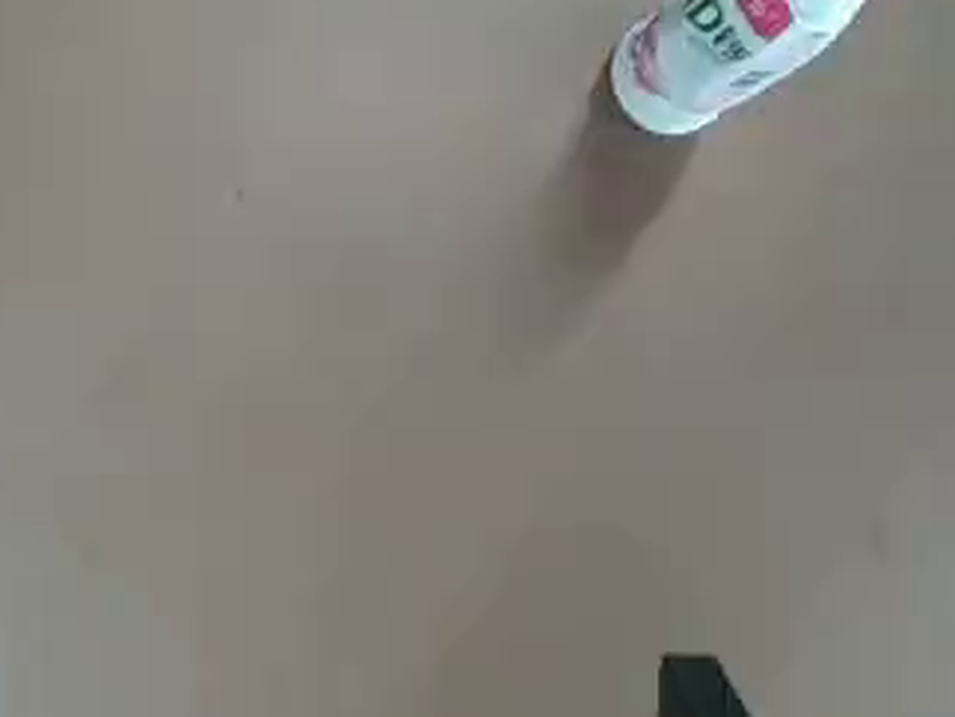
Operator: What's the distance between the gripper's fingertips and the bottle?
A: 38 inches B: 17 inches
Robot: B
